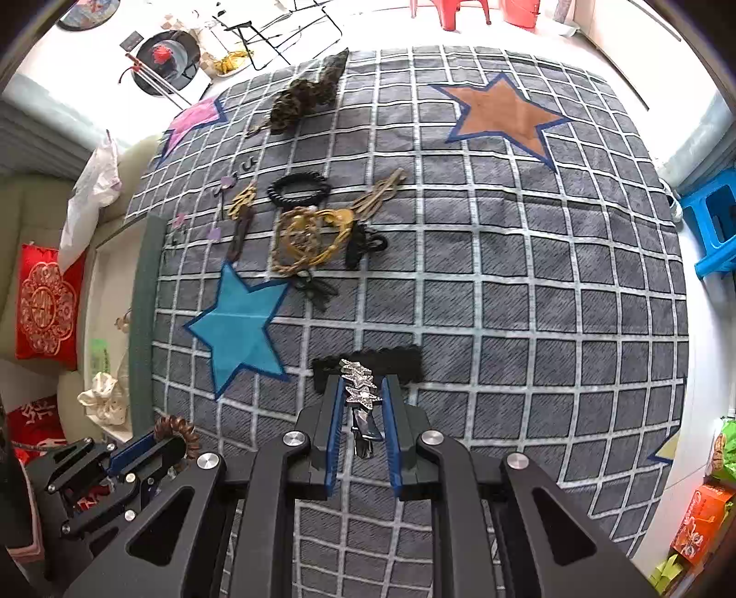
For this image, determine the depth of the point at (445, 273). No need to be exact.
I'd estimate 20 cm.
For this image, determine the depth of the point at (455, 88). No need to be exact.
I'd estimate 23 cm.
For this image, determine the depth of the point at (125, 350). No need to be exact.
I'd estimate 29 cm.
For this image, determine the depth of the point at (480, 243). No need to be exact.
I'd estimate 20 cm.
